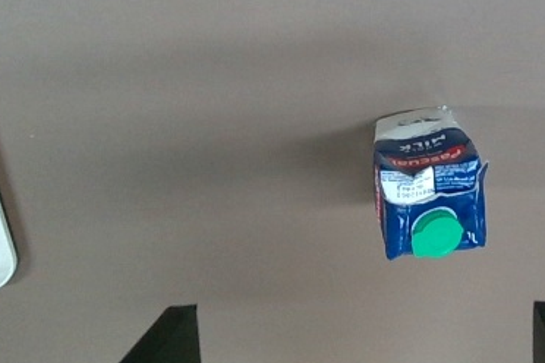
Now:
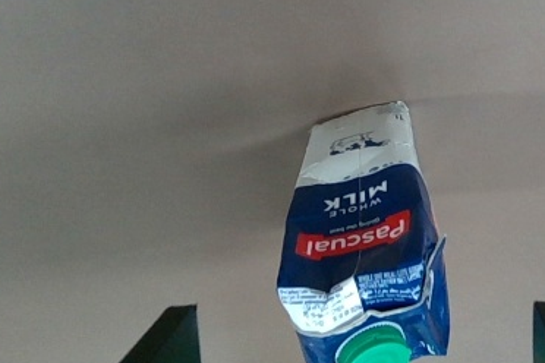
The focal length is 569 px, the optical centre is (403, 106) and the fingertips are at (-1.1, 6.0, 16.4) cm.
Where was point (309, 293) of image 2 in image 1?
[401, 174]
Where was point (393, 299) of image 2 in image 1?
[455, 186]
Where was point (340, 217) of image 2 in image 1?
[412, 152]
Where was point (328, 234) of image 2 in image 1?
[406, 159]
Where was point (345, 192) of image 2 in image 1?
[413, 142]
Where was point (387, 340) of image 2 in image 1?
[448, 216]
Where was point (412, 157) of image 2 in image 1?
[460, 127]
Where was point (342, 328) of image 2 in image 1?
[421, 201]
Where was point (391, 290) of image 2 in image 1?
[455, 178]
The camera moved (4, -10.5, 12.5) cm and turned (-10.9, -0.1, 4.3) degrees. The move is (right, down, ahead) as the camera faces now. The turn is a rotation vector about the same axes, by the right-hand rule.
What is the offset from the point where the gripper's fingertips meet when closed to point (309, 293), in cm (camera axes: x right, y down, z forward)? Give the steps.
Same point in image 1: (401, 174)
Lens distortion: small
Corrected for the turn = (401, 174) rotated by (10.9, 0.1, -4.3) degrees = (403, 65)
Shift in y = 65 - 293 = -228 px
Pixels from centre = 65 - 106 = -41 px
Depth = (focal length * move down - pixels from centre * move ahead) / shift = (569 * (-10.5) - (-41) * 12.5) / (-228) = (-5974.5 - (-512.5)) / (-228) = -5462 / (-228) = 24.0 cm
Right of the camera = (x - centre x) * depth / focal length = (309 - 403) * 24.0 / 569 = -4.0 cm
Down from the camera = (y - centre y) * depth / focal length = (293 - 106) * 24.0 / 569 = 7.9 cm
Offset = (right, down, depth) - fingertips = (-4.0, 7.9, 24.0) - (-1.1, 6.0, 16.4) = (-2.9, 1.9, 7.6) cm
Would closing now pinch that exact spot? no
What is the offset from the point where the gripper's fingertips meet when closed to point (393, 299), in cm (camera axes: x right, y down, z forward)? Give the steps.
Same point in image 1: (455, 186)
Lens distortion: small
Corrected for the turn = (455, 186) rotated by (10.9, 0.1, -4.3) degrees = (457, 73)
Shift in y = 73 - 299 = -226 px
Pixels from centre = 73 - 106 = -33 px
Depth = (focal length * move down - pixels from centre * move ahead) / shift = (569 * (-10.5) - (-33) * 12.5) / (-226) = (-5974.5 - (-412.5)) / (-226) = -5562 / (-226) = 24.6 cm
Right of the camera = (x - centre x) * depth / focal length = (393 - 403) * 24.6 / 569 = -0.4 cm
Down from the camera = (y - centre y) * depth / focal length = (299 - 106) * 24.6 / 569 = 8.3 cm
Offset = (right, down, depth) - fingertips = (-0.4, 8.3, 24.6) - (-1.1, 6.0, 16.4) = (0.7, 2.3, 8.2) cm
Would closing now pinch that exact spot? no
